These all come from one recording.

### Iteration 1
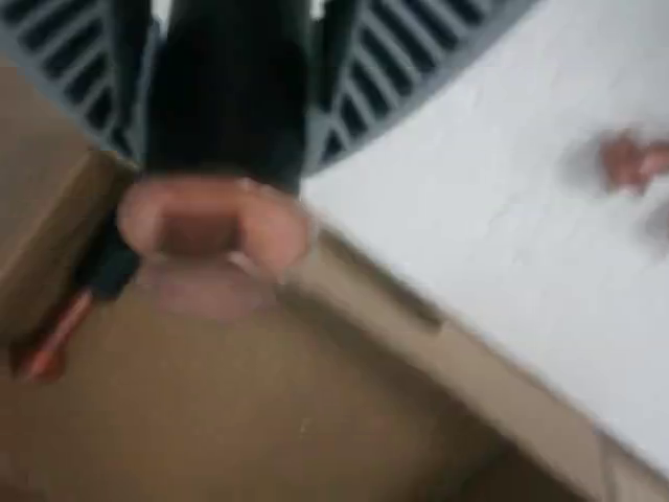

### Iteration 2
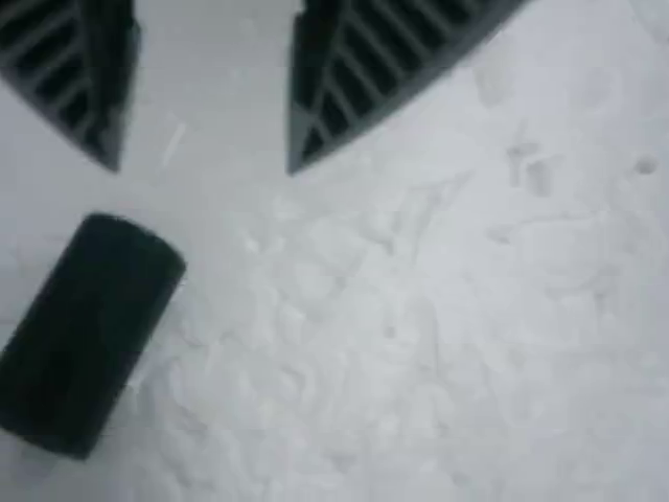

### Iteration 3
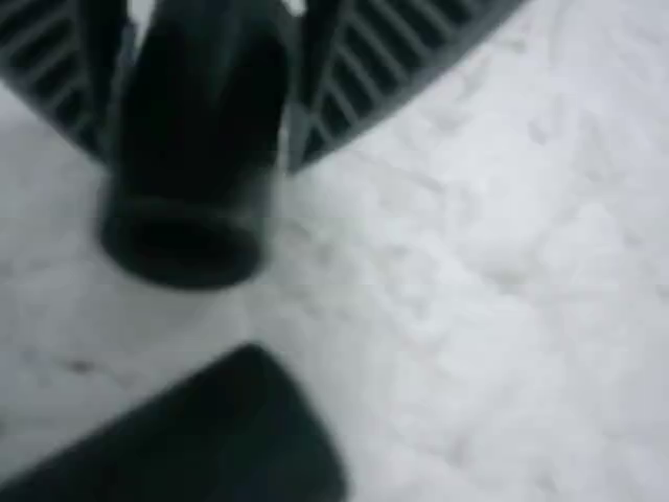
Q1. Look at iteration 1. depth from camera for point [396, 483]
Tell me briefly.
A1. Close to 25.3 centimetres.

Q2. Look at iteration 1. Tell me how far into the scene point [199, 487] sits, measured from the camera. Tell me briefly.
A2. Depth: 25.0 centimetres.

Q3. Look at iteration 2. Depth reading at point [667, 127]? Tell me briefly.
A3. 15.1 centimetres from the camera.

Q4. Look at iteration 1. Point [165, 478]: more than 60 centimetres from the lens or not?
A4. no

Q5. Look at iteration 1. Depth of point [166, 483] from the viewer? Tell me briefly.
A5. Roughly 25.0 centimetres.

